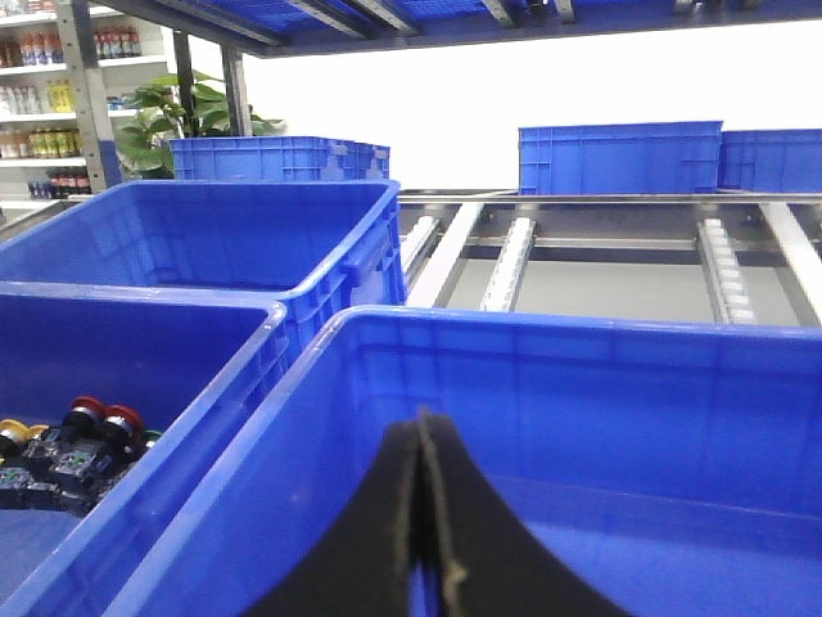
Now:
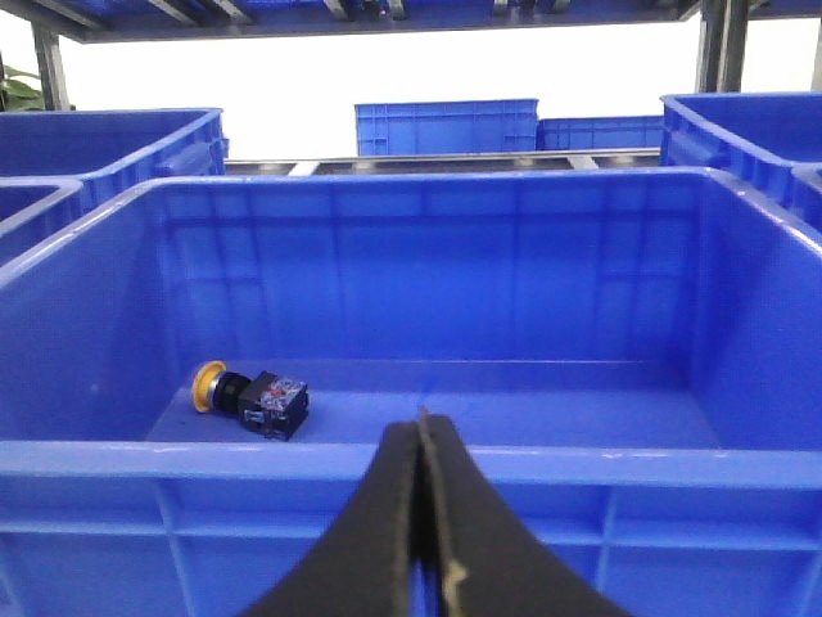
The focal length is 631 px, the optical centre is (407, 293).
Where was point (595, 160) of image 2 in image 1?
[793, 209]
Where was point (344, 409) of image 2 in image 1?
hidden
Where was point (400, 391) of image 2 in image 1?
[575, 529]
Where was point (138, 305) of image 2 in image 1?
[333, 434]
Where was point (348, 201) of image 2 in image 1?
[532, 340]
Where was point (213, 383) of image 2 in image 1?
hidden
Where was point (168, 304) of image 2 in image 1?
[356, 420]
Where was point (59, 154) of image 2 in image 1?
[254, 219]
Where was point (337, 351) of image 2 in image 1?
[510, 471]
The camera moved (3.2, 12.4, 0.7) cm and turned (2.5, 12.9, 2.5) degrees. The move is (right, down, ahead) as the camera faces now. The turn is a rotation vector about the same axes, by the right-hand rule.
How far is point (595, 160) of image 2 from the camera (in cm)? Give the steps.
Match in image 1: (793, 209)
Lens distortion: small
Without the rotation = (793, 209) rotated by (-2.5, -12.9, -2.5) degrees = (615, 232)
Shift in y = 232 − 160 = 72 px
Pixels from centre = 232 − 293 = -61 px
Depth = (focal length × move down − pixels from centre × move ahead) ÷ shift = (631 × 12.4 − (-61) × 0.7) ÷ 72 = (7824.4 − (-42.7)) ÷ 72 = 7867.1 ÷ 72 = 109.3 cm
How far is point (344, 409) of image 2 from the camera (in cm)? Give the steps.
Match in image 1: hidden, so can't triangulate
Estimated depth ≈ 47.8 cm
